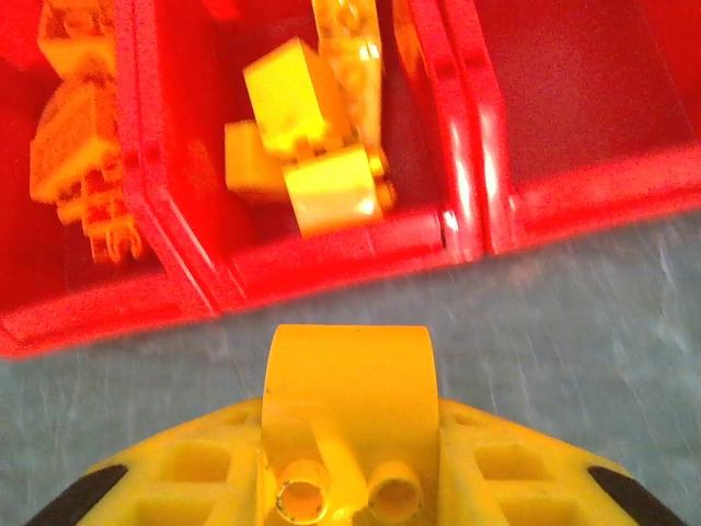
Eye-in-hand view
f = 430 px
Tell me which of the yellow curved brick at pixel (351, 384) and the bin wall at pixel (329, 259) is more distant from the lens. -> the bin wall
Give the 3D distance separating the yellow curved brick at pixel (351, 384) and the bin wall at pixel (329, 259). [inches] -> 4.2 in
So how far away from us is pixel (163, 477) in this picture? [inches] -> 2.6 in
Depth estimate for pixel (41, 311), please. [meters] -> 0.200 m
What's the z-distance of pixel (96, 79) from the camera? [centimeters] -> 21.8 cm
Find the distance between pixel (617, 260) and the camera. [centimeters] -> 19.7 cm
